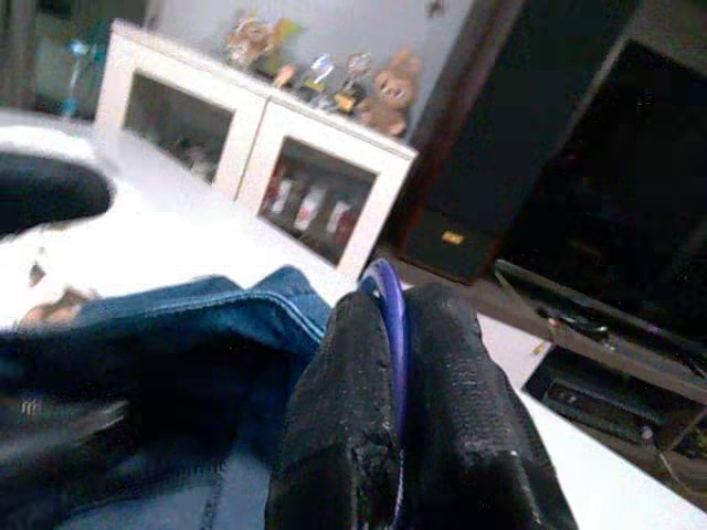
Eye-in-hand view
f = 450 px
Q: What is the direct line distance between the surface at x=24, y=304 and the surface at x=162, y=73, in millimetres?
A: 842 millimetres.
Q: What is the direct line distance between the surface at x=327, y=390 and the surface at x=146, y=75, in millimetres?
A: 1150 millimetres.
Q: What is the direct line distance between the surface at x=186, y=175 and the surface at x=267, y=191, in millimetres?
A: 326 millimetres.
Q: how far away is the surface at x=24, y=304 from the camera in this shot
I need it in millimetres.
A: 313 millimetres.
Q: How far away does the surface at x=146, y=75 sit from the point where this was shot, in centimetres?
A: 101.4 centimetres.
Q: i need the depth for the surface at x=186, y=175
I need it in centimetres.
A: 79.6 centimetres.
